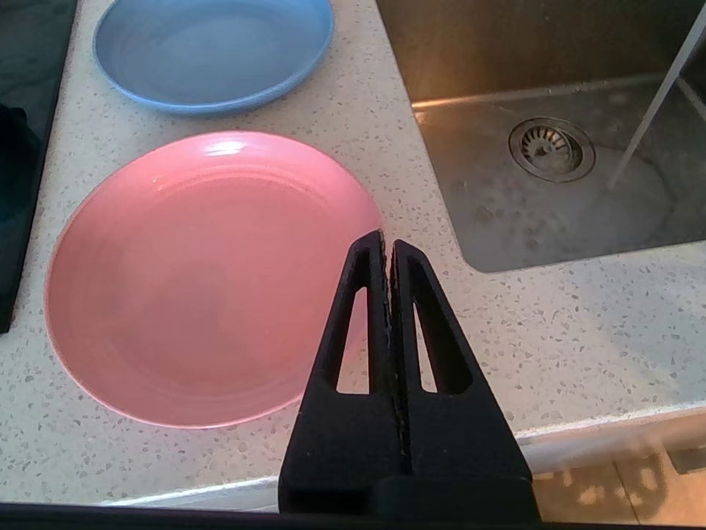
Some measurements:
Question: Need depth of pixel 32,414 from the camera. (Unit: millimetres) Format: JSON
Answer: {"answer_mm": 263}

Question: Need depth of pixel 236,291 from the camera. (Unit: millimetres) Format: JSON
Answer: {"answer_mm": 299}

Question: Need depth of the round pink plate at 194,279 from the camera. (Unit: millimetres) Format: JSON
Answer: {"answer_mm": 303}

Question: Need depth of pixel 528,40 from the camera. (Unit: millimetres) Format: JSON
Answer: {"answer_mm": 643}

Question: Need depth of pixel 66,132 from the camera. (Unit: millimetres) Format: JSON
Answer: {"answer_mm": 374}

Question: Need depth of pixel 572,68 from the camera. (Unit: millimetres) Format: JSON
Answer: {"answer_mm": 691}

